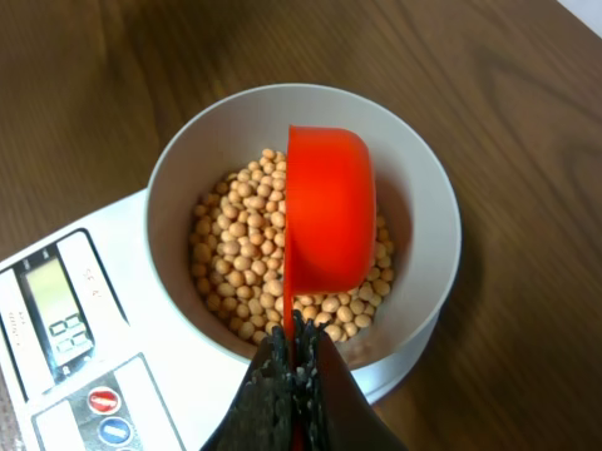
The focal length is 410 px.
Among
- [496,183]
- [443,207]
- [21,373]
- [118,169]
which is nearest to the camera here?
[443,207]

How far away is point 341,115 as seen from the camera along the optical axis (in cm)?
18.4

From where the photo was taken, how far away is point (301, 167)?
12.9cm

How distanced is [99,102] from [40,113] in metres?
0.038

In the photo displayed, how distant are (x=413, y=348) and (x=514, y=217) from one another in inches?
4.93

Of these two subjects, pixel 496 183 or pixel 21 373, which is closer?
pixel 21 373

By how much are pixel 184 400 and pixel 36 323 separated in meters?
0.083

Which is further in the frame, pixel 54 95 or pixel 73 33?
pixel 73 33

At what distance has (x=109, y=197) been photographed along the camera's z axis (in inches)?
9.46

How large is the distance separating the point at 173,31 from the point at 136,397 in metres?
0.253

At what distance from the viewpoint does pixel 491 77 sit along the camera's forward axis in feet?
1.011

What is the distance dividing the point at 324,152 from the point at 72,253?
0.149 meters

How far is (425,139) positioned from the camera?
0.279 m

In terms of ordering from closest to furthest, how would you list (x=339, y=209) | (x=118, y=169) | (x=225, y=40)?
1. (x=339, y=209)
2. (x=118, y=169)
3. (x=225, y=40)

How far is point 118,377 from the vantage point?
0.184 metres

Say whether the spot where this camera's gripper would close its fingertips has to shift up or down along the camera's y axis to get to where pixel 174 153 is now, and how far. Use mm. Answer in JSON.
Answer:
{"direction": "up", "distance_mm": 63}

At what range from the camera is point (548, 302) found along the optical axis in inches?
9.48

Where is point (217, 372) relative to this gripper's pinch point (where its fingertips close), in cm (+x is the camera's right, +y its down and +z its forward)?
(-3.4, 3.3, 9.0)

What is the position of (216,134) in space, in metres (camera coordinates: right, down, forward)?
(-0.037, -0.040, 0.177)

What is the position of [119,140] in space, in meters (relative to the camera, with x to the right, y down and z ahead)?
(-0.117, -0.055, 0.256)

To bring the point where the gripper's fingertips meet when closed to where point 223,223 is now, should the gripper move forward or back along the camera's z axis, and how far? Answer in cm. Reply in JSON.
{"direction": "forward", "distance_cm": 8.8}

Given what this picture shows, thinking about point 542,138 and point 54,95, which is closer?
point 54,95

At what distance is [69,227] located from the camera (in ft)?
0.687

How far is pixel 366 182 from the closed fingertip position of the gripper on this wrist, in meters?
0.067

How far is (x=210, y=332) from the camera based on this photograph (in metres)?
0.139

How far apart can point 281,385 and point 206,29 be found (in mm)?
296

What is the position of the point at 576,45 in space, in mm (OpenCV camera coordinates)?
(219, -144, 330)
